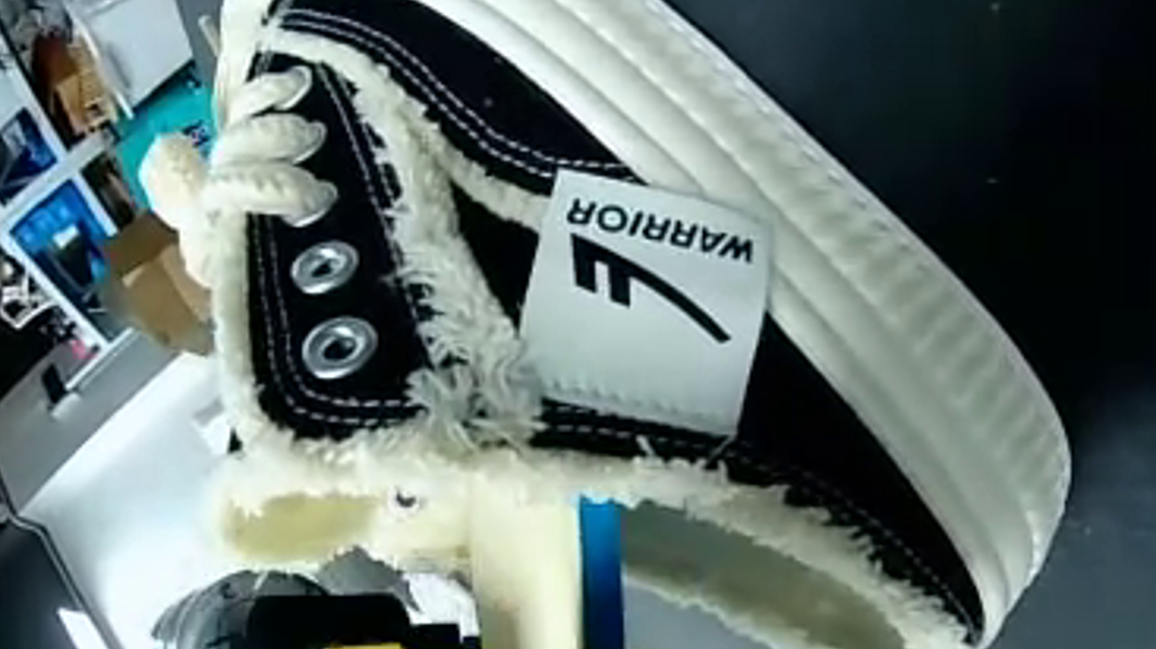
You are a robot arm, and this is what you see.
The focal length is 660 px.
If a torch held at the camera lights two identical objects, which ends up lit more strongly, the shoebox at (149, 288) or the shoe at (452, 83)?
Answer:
The shoe
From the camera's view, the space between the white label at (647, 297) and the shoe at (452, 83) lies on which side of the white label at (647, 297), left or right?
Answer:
Left
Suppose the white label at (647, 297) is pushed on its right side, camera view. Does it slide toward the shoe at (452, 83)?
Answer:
Yes
